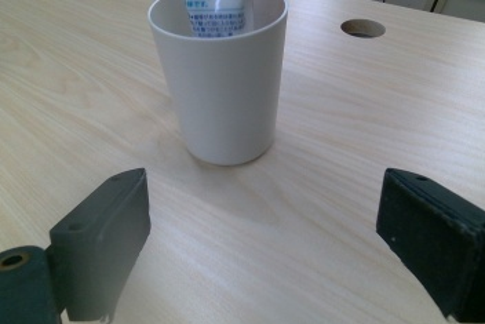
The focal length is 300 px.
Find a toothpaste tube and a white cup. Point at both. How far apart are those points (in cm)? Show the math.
Toothpaste tube: pixel (221, 17), depth ≈ 13.5 cm
White cup: pixel (221, 71), depth ≈ 14.9 cm
Offset in the image plane ≈ 2.0 cm
Depth offset = 14.9 − 13.5 = 1.4 cm
Total distance = √(offset in the image plane² + depth offset²) = √(2.0² + 1.4²) = 2.4 cm
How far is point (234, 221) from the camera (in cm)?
18.5
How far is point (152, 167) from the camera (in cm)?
21.7
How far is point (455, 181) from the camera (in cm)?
19.9
